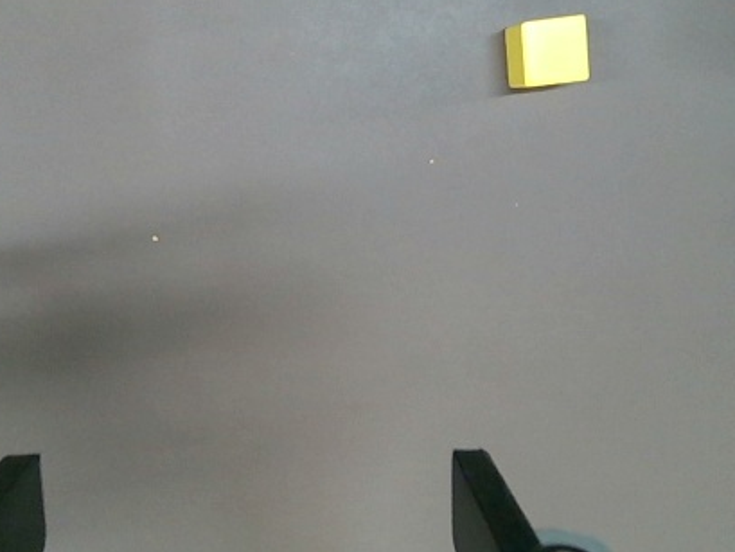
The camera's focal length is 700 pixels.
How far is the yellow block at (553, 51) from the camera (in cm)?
52.7
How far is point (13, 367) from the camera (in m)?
0.628
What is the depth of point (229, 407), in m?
0.630
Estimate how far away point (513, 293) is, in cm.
60.8
